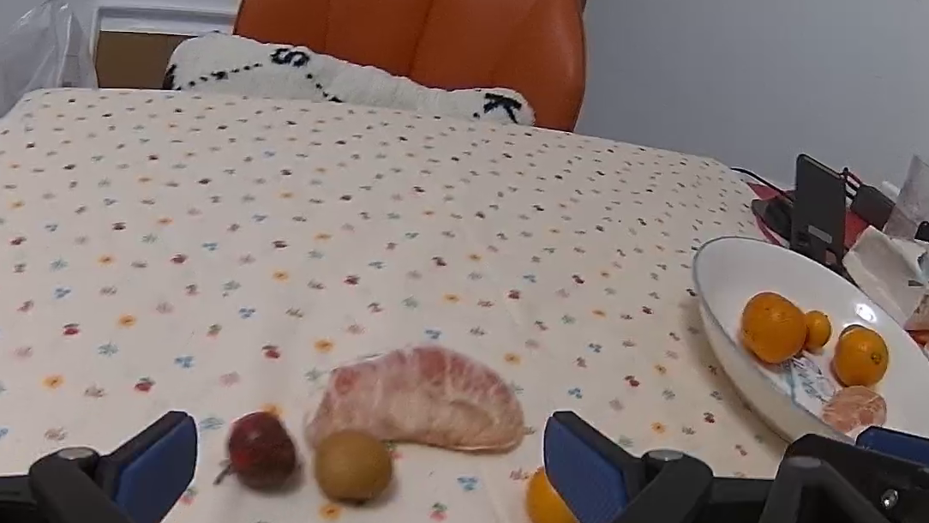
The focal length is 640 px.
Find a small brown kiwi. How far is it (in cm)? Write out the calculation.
Position in the image: (353, 468)
Endpoints: (314, 466), (392, 466)
Span in the image = 392 − 314 = 78 px
Physical span ≈ 2.7 cm
Depth = focal length × physical span ÷ span in the image = 640 × 2.7 ÷ 78 = 22.2 cm
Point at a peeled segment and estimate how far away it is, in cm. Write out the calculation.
Position in the image: (420, 394)
Endpoints: (414, 442), (416, 348)
Span in the image = √((416 − 414)² + (442 − 348)²) = 94 px
Physical span ≈ 3.8 cm
Depth = focal length × physical span ÷ span in the image = 640 × 3.8 ÷ 94 = 25.9 cm
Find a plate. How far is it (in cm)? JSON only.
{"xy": [806, 282], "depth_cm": 37.7}
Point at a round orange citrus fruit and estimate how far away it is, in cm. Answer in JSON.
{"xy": [772, 321], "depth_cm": 31.1}
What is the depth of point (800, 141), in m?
1.008
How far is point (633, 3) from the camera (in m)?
1.506
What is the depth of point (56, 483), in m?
0.083
